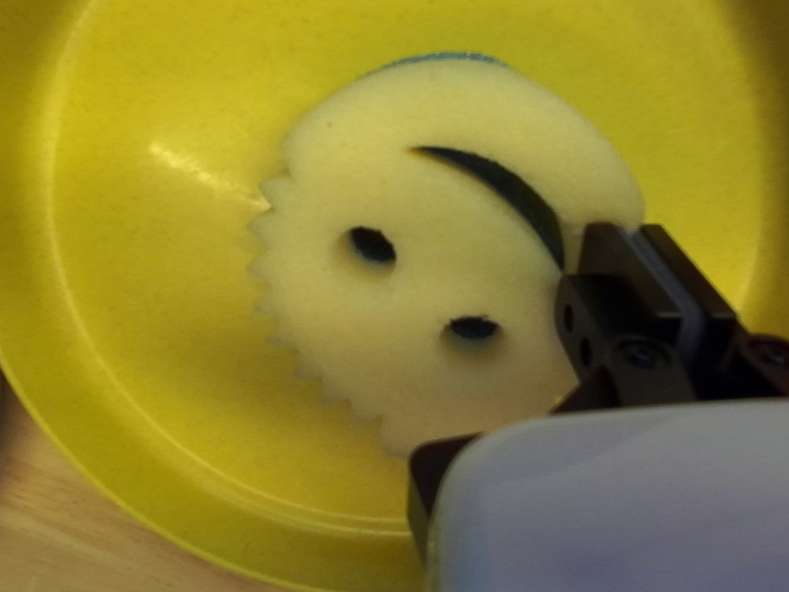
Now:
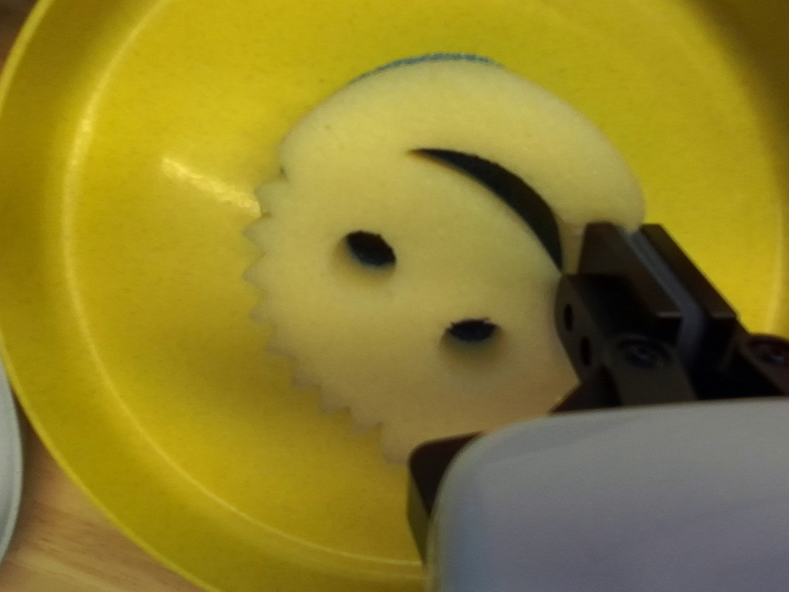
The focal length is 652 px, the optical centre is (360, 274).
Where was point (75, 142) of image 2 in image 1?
[53, 85]
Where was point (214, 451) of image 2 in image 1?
[192, 408]
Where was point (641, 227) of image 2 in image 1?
on the gripper
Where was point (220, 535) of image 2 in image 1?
[196, 494]
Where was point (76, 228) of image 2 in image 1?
[54, 174]
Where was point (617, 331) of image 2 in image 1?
on the gripper
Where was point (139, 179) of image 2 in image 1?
[116, 124]
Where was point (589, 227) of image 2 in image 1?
on the gripper
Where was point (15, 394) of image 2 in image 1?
out of view
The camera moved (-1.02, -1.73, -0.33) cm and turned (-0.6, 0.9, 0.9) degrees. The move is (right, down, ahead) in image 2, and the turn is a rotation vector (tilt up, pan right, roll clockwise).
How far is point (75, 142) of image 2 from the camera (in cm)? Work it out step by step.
In image 1: (53, 85)
Lens distortion: small
Corrected for the turn = (53, 85) rotated by (0.6, -0.9, -0.9) degrees = (36, 81)
Shift in y = 81 - 142 = -61 px
Pixels from centre = 81 - 274 = -193 px
Depth = (focal length · move down - pixels from centre · move ahead) / shift = (652 · (-1.73) - (-193) · (-0.33)) / (-61) = (-1127.96 - 63.69) / (-61) = -1191.65 / (-61) = 19.5 cm
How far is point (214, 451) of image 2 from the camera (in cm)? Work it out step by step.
In image 1: (192, 408)
Lens distortion: small
Corrected for the turn = (192, 408) rotated by (0.6, -0.9, -0.9) degrees = (183, 404)
Shift in y = 404 - 451 = -47 px
Pixels from centre = 404 - 274 = 130 px
Depth = (focal length · move down - pixels from centre · move ahead) / shift = (652 · (-1.73) - 130 · (-0.33)) / (-47) = (-1127.96 - (-42.9)) / (-47) = -1085.06 / (-47) = 23.1 cm
